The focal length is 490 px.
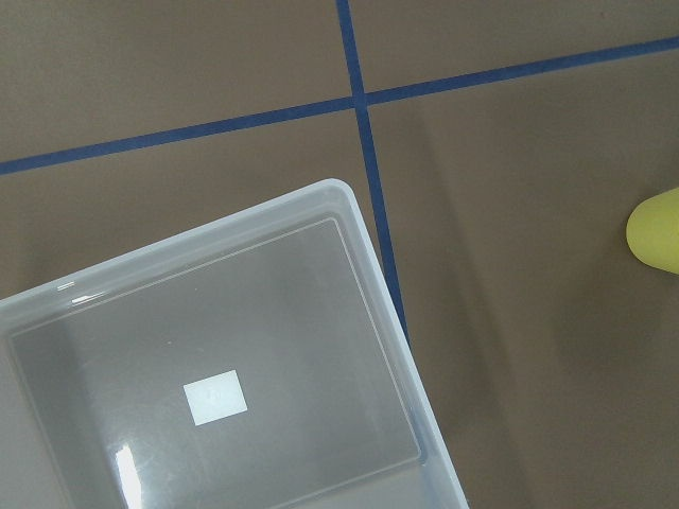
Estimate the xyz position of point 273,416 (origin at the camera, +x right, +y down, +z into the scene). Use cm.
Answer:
(-5.5, 13.1, 40.6)

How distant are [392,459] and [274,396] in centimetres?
11.0

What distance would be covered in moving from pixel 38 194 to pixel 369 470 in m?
0.354

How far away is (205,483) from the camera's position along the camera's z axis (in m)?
0.407

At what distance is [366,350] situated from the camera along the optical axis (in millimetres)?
404

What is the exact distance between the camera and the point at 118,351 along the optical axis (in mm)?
405

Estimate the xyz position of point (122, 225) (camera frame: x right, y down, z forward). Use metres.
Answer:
(-0.178, -0.026, 0.403)

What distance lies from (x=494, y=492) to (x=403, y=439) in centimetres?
8.7

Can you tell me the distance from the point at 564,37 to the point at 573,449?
1.101 feet

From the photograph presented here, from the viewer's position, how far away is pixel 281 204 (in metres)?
0.308

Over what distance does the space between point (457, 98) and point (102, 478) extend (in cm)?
42.8

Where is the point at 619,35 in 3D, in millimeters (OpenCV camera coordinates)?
(226, -180, 397)

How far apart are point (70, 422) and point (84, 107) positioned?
26.0 centimetres

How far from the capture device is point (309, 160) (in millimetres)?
402

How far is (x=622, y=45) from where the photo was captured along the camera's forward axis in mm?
397

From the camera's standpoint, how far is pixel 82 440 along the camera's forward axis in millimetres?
407

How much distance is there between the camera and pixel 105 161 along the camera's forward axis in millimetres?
403

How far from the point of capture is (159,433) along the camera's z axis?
40.7cm
